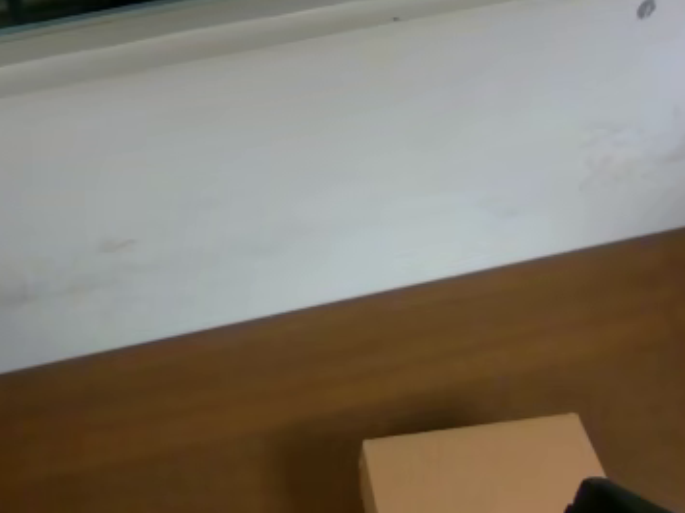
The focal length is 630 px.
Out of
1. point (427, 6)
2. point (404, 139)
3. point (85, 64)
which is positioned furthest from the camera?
point (404, 139)

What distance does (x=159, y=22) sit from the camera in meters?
0.504

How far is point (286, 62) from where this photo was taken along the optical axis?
542 millimetres

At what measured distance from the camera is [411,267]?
0.795 meters

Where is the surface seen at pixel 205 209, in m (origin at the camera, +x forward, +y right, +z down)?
(0.631, -0.141, -0.048)

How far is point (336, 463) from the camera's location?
65.3cm

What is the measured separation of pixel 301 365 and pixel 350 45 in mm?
366

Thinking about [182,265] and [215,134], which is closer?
[215,134]

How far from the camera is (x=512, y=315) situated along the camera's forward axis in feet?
2.597

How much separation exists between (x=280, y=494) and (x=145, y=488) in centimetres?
14.3

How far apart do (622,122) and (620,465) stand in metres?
0.361

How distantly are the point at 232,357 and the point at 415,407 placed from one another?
0.730ft

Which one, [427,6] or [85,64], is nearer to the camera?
[85,64]

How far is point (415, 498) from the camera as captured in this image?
0.526 m

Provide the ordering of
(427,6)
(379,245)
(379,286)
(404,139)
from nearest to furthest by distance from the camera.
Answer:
(427,6) → (404,139) → (379,245) → (379,286)

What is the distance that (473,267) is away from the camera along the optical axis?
0.831 m

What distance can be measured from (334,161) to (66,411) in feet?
1.367

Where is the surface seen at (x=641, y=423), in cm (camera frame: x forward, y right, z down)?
(69.6, 31.6, 17.9)

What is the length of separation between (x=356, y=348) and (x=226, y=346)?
0.516 feet

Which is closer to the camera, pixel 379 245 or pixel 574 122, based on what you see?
pixel 574 122

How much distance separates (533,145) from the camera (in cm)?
69.9

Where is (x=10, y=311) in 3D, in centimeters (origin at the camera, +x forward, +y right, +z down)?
(65.3, -36.7, 6.0)

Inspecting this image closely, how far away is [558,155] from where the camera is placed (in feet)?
2.373
